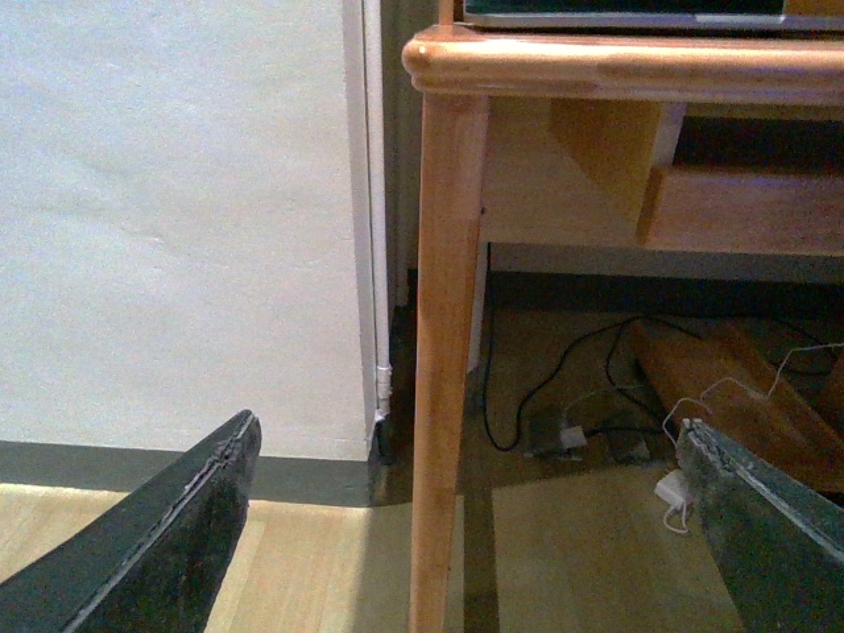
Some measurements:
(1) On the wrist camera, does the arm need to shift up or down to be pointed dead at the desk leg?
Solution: up
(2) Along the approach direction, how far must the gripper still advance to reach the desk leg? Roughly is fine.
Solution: approximately 24 centimeters
